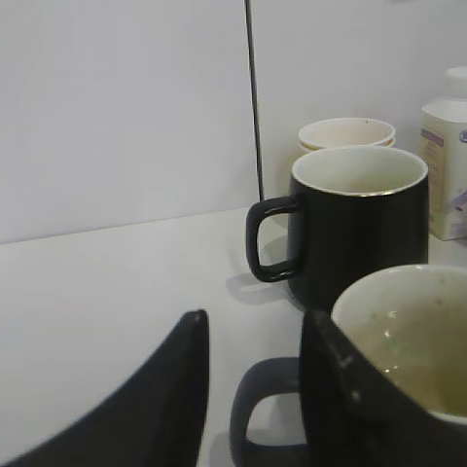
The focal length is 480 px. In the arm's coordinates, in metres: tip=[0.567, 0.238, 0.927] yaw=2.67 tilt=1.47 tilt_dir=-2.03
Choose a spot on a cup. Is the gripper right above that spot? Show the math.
Cup: at (436, 350)
Going straight down, the gripper lands: below the image
Error right in the image ~ 0.076 m
Error up in the image ~ 0.063 m
Image right, in the arm's axes = (cos(yaw), sin(yaw)) = (cos(2.67), sin(2.67)) = (-0.891, 0.454)
Image up, in the arm's axes = (-sin(yaw), cos(yaw)) = (-0.454, -0.891)
Move = error right * image right + error up * image up = 0.076 * (-0.891, 0.454) + 0.063 * (-0.454, -0.891) = (-0.096, -0.022) m
New position = tip + move = (0.567, 0.238) + (-0.096, -0.022) = (0.471, 0.216) m
Distance to move = sqrt((-0.096)**2 + (-0.022)**2) = 0.098 m
Lined up (within 0.02 m)? 0.098 >= 0.02, so no
